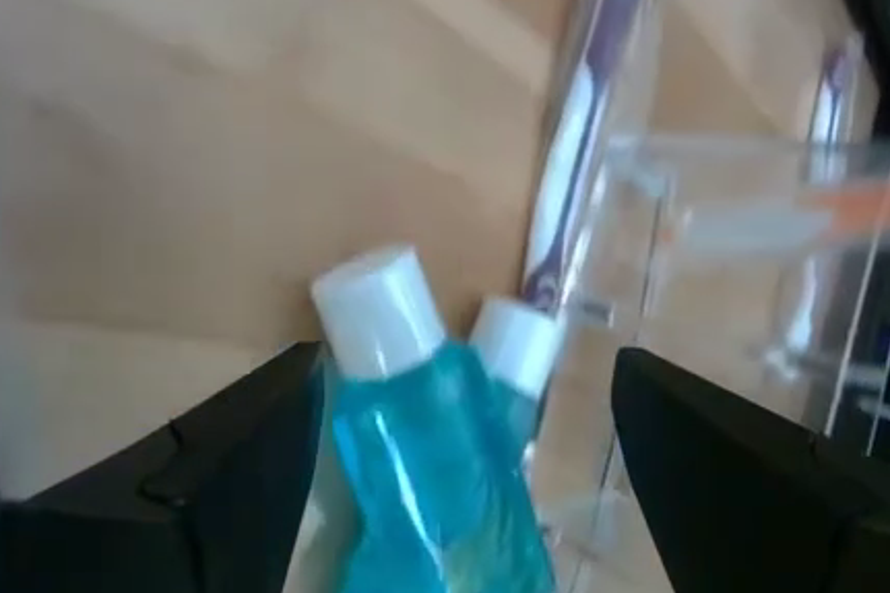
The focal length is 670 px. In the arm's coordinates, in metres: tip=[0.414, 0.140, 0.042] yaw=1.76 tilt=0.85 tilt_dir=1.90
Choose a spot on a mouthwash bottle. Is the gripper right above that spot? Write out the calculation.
Mouthwash bottle: at (409, 437)
Where the gripper would land: (348, 332)
Error right in the picture ≈ 0.006 m
Error up in the picture ≈ -0.021 m
Picture right, in the arm's axes = (cos(yaw), sin(yaw)) = (cos(1.76), sin(1.76)) = (-0.188, 0.982)
Picture up, in the arm's axes = (-sin(yaw), cos(yaw)) = (-0.982, -0.188)
Move = error right · picture right + error up · picture up = 0.006 · (-0.188, 0.982) + (-0.021) · (-0.982, -0.188) = (0.019, 0.010) m
New position = tip + move = (0.414, 0.140) + (0.019, 0.010) = (0.433, 0.150) m
Length of the move = √(0.019² + 0.010²) = 0.021 m
Lined up (within 0.02 m)? 0.021 ≥ 0.02, so no
